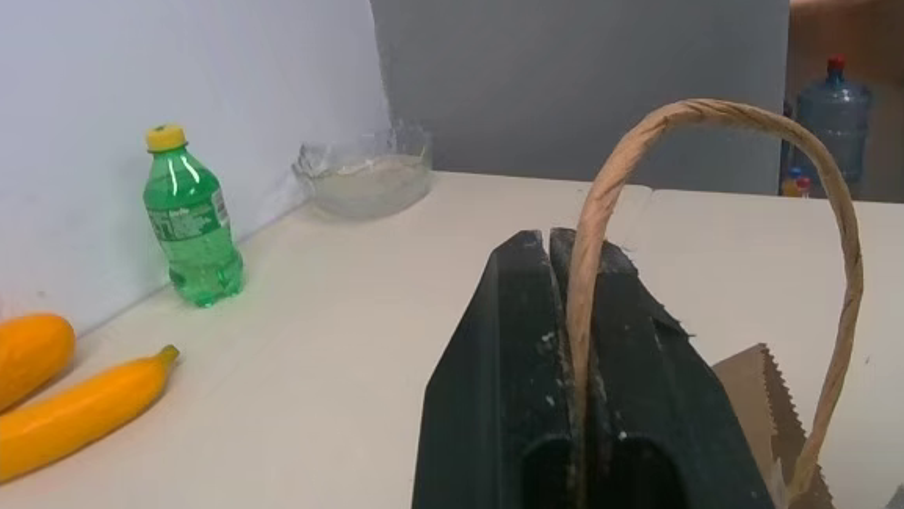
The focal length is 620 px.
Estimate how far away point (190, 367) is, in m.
0.472
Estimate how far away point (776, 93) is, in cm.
73.3
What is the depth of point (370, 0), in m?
0.846
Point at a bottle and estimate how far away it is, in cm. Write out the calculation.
Position in the image: (184, 202)
Edge pixels: (159, 125), (217, 299)
Size in pixels = sqrt((217 - 159)**2 + (299 - 125)**2) = 183 px
Real size ~ 16.2 cm
Depth = focal length * real size / size in pixels = 620 * 16.2 / 183 = 54.9 cm
